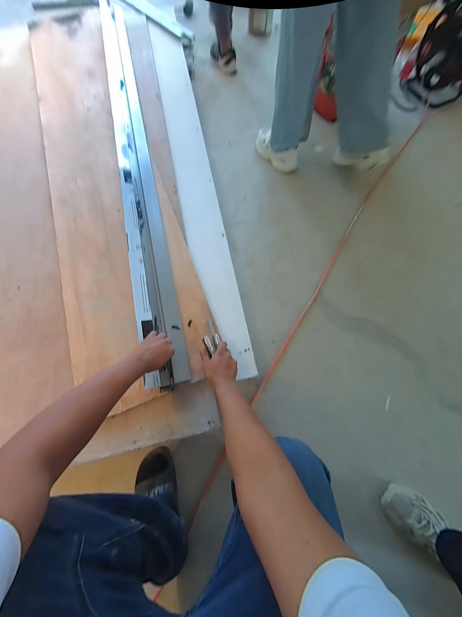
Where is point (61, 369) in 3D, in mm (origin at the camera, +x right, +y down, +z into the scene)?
(-502, 179, 634)

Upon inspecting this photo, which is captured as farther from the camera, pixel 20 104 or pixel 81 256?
pixel 20 104

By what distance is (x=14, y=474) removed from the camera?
0.739 ft

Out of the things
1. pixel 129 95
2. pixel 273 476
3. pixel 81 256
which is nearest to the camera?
pixel 273 476

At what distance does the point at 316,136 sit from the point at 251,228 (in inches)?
26.85

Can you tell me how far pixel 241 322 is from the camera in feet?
2.25

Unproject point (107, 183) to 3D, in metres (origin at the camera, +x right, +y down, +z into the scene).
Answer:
(-0.508, -0.512, 0.881)

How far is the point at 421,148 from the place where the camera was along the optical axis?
991mm

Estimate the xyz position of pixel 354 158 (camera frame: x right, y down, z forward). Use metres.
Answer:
(0.513, -0.621, 0.892)

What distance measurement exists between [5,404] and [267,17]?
2.44 metres

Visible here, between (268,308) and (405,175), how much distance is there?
2.882 feet

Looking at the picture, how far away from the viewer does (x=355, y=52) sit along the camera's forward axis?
68.5 cm

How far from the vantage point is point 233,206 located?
953 millimetres

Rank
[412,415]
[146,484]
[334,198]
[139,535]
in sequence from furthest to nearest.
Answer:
[334,198] > [412,415] > [146,484] > [139,535]

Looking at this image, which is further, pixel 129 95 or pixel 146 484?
pixel 129 95

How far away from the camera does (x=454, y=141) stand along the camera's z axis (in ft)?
3.24

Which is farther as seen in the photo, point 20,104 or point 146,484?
point 20,104

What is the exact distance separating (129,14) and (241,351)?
2.19 meters

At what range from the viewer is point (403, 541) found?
552mm

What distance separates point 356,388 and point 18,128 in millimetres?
1817

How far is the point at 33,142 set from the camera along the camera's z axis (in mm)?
966

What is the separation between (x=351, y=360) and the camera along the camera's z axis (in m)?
0.74

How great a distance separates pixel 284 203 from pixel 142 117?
77.9 cm
